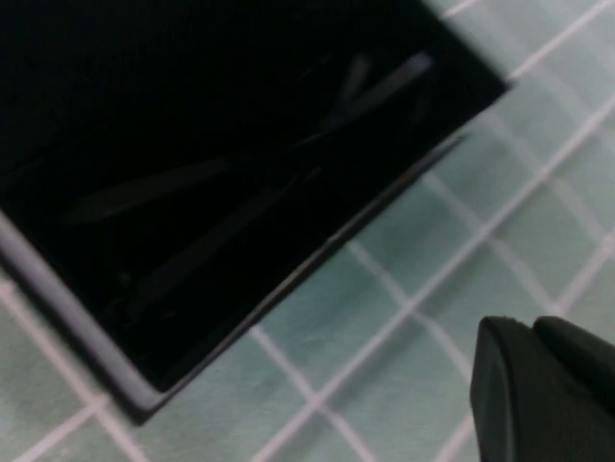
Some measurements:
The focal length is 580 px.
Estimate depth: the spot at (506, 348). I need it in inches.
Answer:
3.8
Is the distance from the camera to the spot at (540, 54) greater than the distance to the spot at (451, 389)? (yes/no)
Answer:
yes
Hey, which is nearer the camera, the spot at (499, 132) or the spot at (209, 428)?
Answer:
spot at (209, 428)
